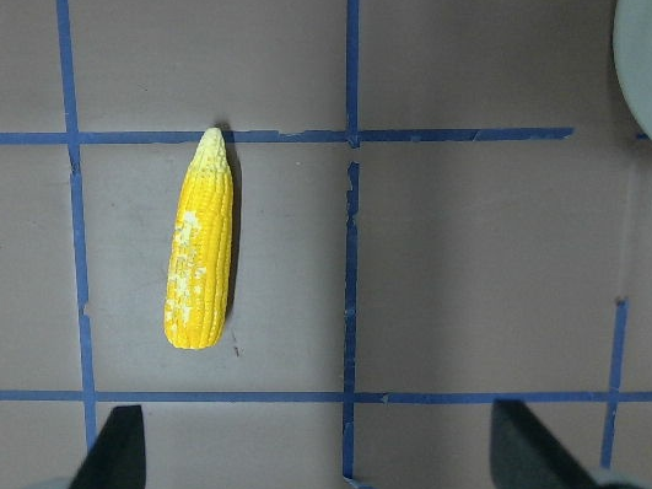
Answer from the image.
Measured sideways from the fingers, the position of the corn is 7.1 cm left.
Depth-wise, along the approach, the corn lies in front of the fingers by 30.6 cm.
